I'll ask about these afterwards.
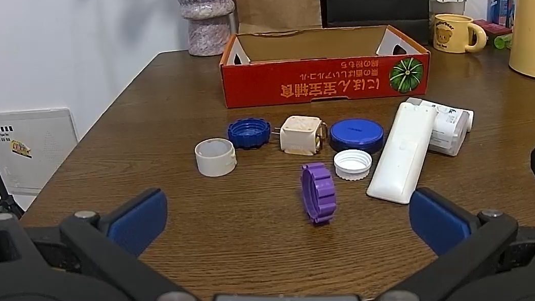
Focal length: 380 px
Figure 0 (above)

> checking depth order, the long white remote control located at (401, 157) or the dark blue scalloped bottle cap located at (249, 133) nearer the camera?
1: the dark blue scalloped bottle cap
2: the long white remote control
2: the long white remote control
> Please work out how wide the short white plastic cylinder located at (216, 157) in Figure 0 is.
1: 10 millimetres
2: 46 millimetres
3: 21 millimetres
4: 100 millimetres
2: 46 millimetres
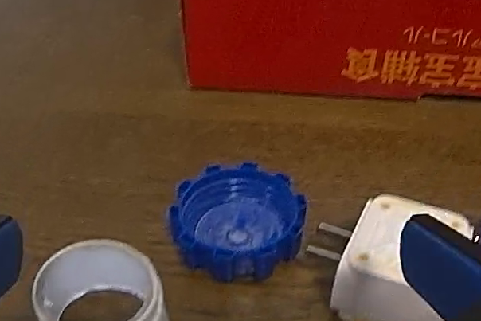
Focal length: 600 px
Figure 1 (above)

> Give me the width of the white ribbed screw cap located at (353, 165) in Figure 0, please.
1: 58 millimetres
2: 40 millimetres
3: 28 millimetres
2: 40 millimetres
